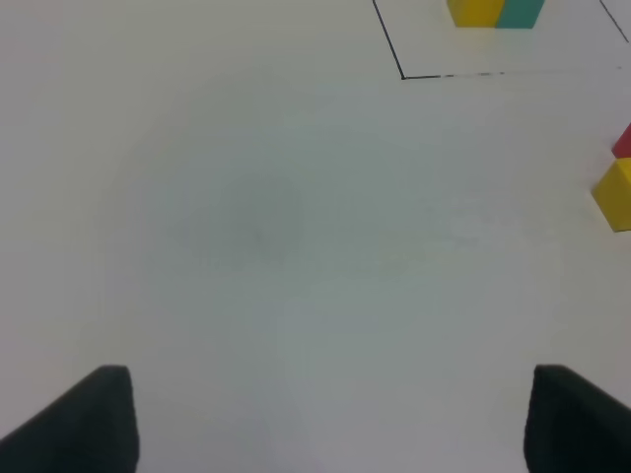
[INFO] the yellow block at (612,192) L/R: right
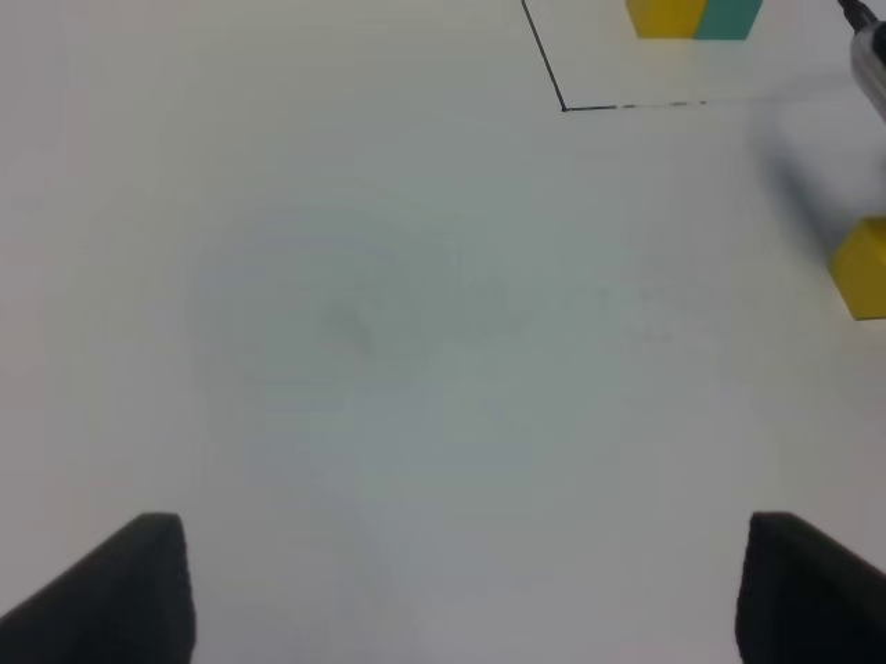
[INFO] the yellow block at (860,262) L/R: right
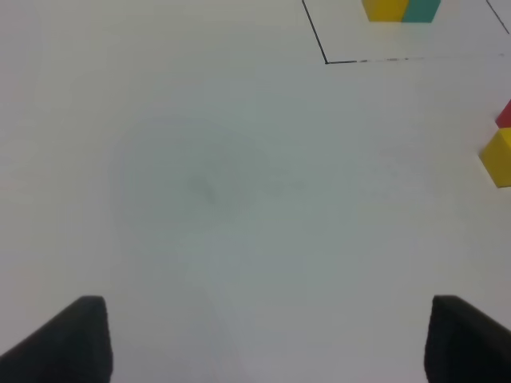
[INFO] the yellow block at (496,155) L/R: right
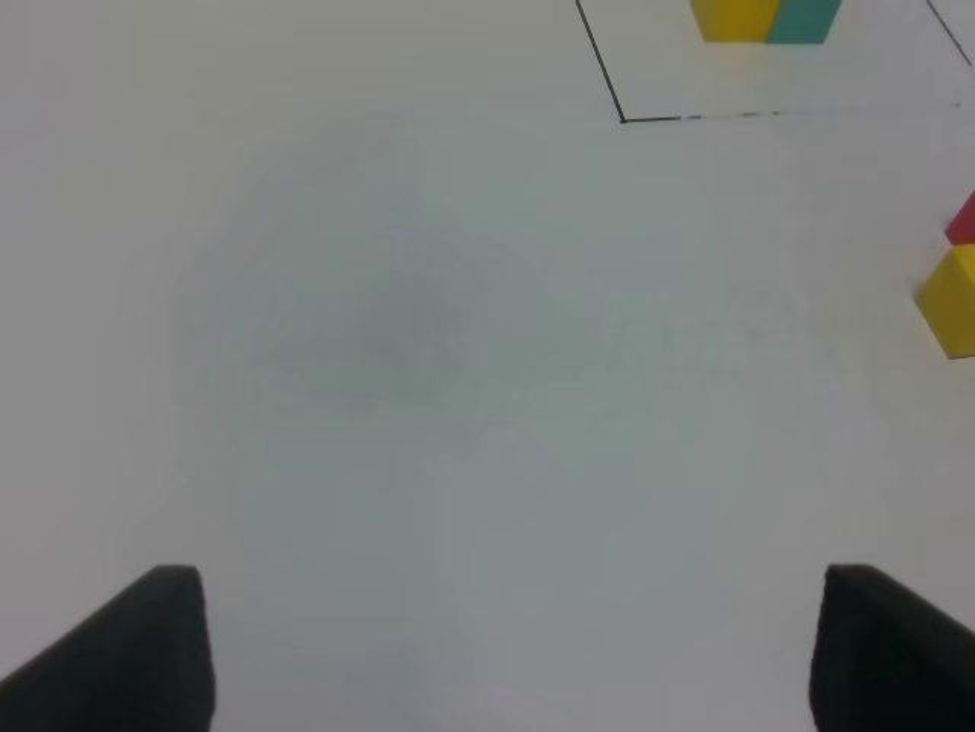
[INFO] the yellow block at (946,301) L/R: right
